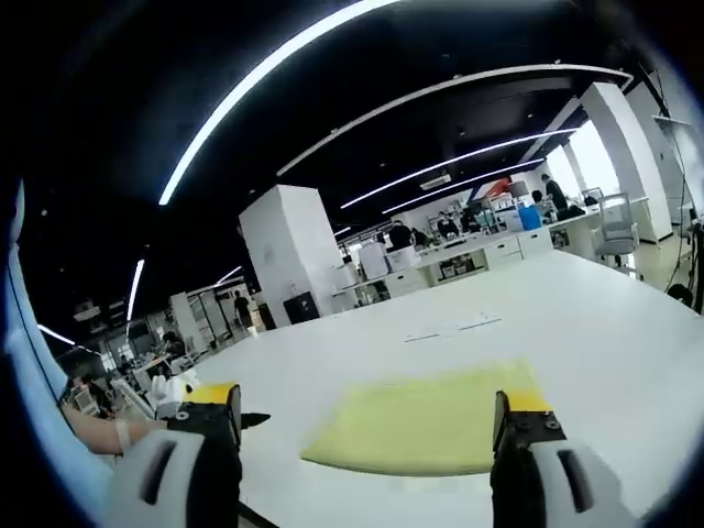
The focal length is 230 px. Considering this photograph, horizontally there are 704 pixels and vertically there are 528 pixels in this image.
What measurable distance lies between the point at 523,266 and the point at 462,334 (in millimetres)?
622

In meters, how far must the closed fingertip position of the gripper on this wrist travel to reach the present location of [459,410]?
0.254

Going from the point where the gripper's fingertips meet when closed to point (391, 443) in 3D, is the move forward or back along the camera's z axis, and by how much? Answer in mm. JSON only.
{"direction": "forward", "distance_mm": 148}

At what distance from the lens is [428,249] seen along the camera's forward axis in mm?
5003

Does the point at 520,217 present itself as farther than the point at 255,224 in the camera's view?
No

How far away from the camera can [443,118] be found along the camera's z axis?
110.65 inches

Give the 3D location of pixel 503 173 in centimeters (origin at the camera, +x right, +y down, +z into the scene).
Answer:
(409.4, -317.1, 542.3)

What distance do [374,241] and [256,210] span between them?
1873 millimetres

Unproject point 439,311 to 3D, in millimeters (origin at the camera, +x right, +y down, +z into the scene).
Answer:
(266, 111, 789)

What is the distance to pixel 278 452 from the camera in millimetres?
307

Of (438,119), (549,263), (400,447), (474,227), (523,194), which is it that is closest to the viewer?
(400,447)

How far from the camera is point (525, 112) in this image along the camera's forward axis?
8.581 ft

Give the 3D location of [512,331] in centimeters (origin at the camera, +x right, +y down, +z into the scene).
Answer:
(33.7, 11.7, 44.5)

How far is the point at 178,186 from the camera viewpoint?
6.940 ft

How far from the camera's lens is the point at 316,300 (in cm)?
290.1

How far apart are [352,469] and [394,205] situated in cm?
653.1

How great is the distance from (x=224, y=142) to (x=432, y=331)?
2.731m

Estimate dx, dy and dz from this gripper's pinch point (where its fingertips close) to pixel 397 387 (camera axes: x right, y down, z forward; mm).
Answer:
(55, 158, 297)

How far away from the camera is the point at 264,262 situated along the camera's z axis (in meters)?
3.167

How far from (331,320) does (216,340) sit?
18.038 ft

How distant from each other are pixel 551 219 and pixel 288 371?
2726mm

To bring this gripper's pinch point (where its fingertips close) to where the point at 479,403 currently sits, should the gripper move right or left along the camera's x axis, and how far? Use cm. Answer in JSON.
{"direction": "right", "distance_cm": 16.3}

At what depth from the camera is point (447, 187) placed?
229.34 inches

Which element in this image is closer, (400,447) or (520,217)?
(400,447)

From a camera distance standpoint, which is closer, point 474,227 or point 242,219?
point 242,219

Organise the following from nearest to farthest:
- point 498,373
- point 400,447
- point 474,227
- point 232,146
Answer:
point 400,447 < point 498,373 < point 232,146 < point 474,227

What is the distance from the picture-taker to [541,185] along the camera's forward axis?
195.73 inches
